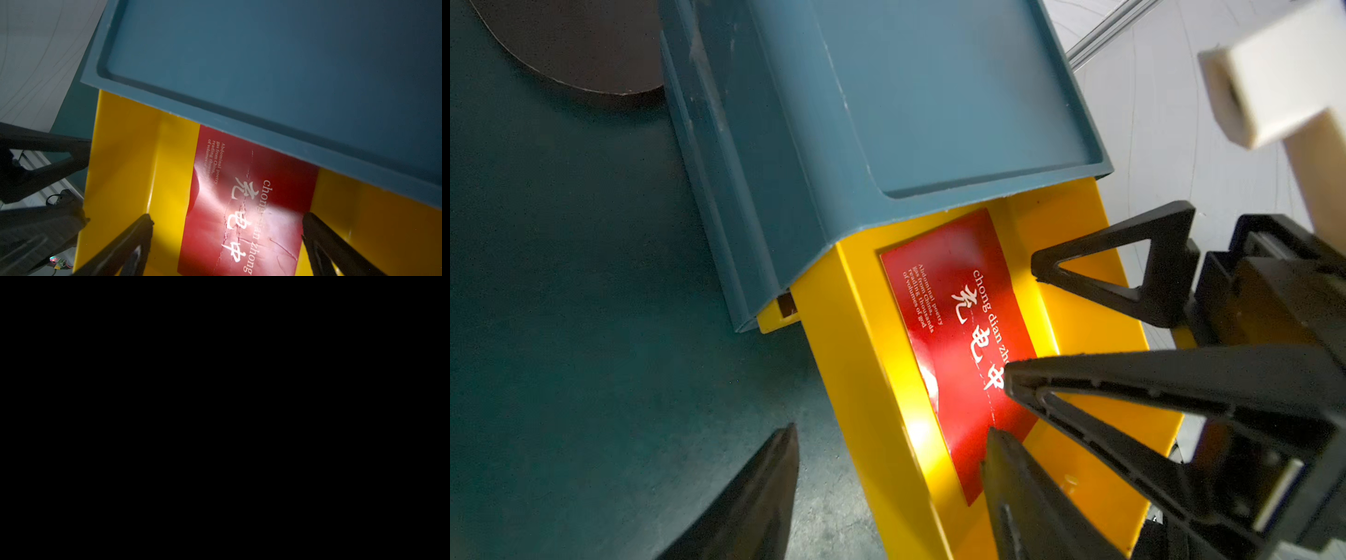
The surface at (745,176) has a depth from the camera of 5.0 in.
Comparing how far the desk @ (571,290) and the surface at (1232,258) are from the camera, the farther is the desk @ (571,290).
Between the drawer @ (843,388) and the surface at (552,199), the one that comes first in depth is the drawer @ (843,388).
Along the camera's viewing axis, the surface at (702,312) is 9.7 in out.
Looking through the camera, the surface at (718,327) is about 9.8 in away.
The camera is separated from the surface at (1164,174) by 23.2 in.
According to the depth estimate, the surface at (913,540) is 4.5 in from the camera.
